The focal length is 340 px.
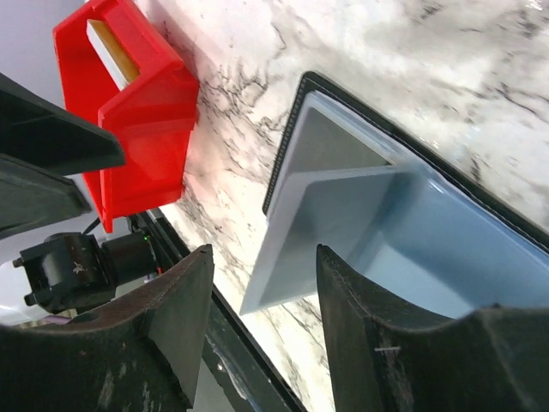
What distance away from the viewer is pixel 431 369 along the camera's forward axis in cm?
4.5

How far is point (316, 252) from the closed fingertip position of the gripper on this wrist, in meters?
0.02

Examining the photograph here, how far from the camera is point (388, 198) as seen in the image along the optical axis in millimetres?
150

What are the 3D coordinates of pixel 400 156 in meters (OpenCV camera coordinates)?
(0.052, -0.022, 0.143)

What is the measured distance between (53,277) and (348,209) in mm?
368

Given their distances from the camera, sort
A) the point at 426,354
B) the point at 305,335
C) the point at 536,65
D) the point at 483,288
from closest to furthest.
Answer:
1. the point at 426,354
2. the point at 536,65
3. the point at 483,288
4. the point at 305,335

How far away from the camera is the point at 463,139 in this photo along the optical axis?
13.0cm

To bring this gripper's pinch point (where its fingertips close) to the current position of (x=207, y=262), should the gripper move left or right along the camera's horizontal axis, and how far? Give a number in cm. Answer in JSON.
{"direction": "left", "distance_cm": 2.2}

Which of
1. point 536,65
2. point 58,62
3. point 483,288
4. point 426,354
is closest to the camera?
point 426,354

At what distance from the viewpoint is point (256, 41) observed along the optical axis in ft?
0.68

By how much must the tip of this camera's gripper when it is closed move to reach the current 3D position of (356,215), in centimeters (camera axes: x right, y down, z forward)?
(4.1, -1.7, -0.1)

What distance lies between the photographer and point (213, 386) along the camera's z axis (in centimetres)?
45.1

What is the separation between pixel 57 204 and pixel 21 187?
12 mm

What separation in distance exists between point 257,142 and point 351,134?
9.2 cm

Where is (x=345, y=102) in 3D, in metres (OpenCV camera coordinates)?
(0.032, -0.050, 0.159)

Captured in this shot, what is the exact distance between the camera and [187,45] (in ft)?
0.89

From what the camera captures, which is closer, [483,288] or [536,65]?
[536,65]

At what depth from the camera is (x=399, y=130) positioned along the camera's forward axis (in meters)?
0.15

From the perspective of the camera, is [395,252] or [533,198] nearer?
[533,198]

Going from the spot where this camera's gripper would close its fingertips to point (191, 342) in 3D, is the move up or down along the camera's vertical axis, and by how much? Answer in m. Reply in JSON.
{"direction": "down", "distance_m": 0.025}

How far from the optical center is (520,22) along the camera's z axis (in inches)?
4.22

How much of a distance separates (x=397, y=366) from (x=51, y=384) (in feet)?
0.17

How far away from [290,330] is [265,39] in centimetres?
20.9

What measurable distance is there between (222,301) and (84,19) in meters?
0.29

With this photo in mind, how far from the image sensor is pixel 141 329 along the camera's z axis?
0.234 feet

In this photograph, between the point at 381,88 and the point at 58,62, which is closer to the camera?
the point at 381,88

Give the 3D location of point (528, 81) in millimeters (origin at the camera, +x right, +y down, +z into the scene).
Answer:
(83, -42, 110)
